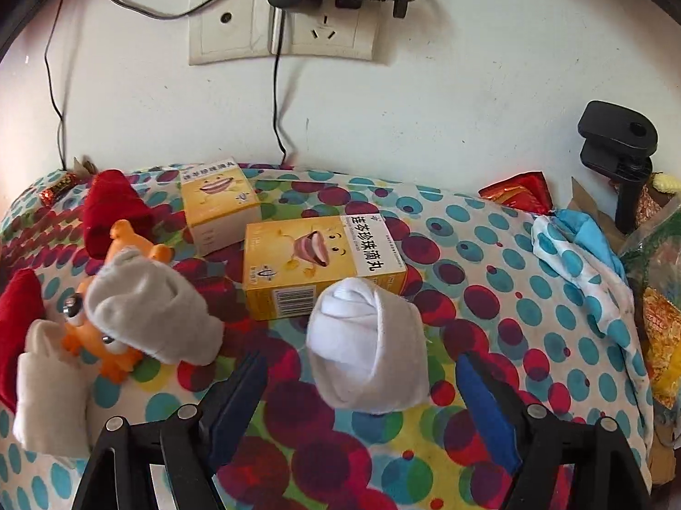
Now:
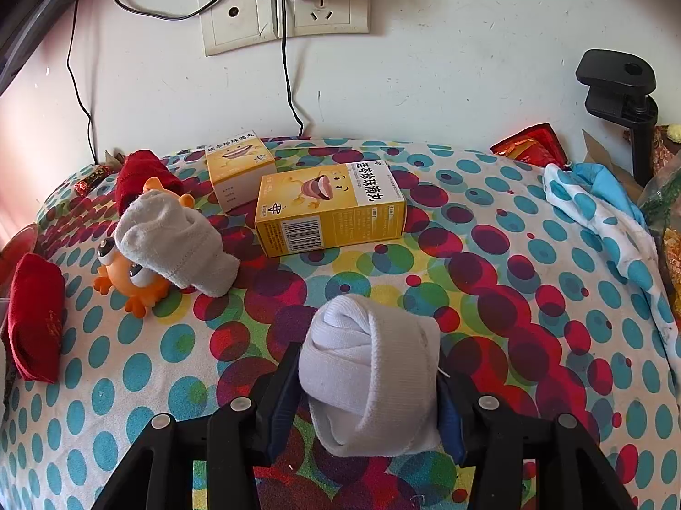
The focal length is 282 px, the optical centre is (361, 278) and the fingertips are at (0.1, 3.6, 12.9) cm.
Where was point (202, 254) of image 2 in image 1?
[187, 330]
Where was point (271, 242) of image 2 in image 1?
[259, 306]
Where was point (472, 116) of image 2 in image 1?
[465, 159]
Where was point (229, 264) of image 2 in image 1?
[214, 330]
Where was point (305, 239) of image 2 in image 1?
[297, 305]
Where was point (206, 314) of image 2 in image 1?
[192, 384]
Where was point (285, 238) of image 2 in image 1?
[276, 304]
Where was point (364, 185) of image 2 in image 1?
[363, 248]
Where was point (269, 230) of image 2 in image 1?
[259, 296]
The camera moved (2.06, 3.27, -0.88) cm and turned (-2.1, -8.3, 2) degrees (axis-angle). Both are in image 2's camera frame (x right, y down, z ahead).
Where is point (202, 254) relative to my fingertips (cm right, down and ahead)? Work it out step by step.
Same point in image 1: (187, 330)
Lens distortion: too large to triangulate
Depth by eye ≈ 12.5 cm
Right of the camera ≈ -8.0 cm
Down from the camera ≈ -1.2 cm
From the fingertips = (right, down, depth) - fingertips = (-8.0, -1.2, 12.5) - (0.1, 3.6, 12.9) = (-8.1, -4.8, -0.4) cm
Between the fingers? no
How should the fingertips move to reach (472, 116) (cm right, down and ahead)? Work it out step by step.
Same point in image 1: (465, 159)
Lens distortion: too large to triangulate
Depth by eye ≈ 23.5 cm
Right of the camera ≈ 11.2 cm
Down from the camera ≈ -16.4 cm
From the fingertips = (right, down, depth) - fingertips = (11.2, -16.4, 23.5) - (0.1, 3.6, 12.9) = (11.1, -20.0, 10.6) cm
Between the fingers? no
